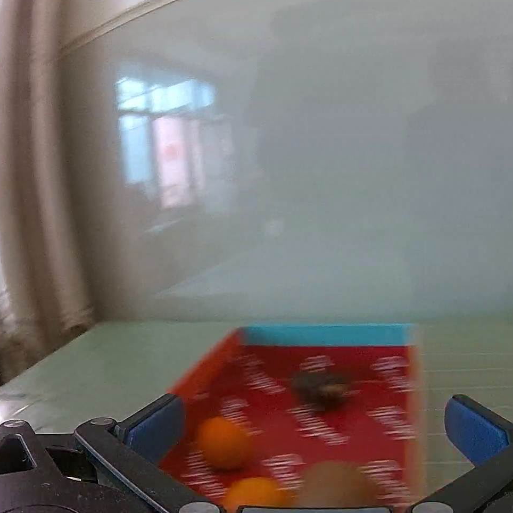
Where, right or left, would the brown fruit @ [336, 482] be in a top-bottom flipped copy of the picture?
Right
A helper must lay a rope straight from the camera to one object. Which requires the longest rope, the brown fruit @ [336, 482] or the dark fruit @ [321, 388]?
The dark fruit
Treating the picture as a map oriented with north at the top, which is further south: the brown fruit @ [336, 482] or the dark fruit @ [321, 388]?
The brown fruit
If the image is read out row by row starting from the top, is the dark fruit @ [321, 388] reached before the brown fruit @ [336, 482]?
Yes
